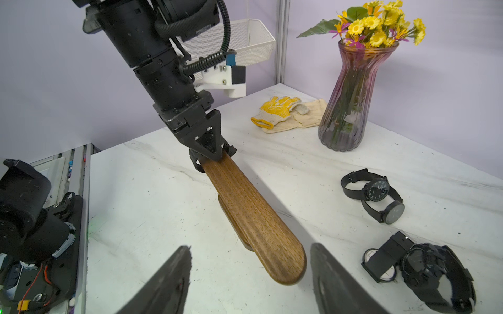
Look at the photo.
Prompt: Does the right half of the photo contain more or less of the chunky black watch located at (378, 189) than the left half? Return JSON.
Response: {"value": "more"}

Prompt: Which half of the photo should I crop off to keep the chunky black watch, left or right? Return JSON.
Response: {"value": "left"}

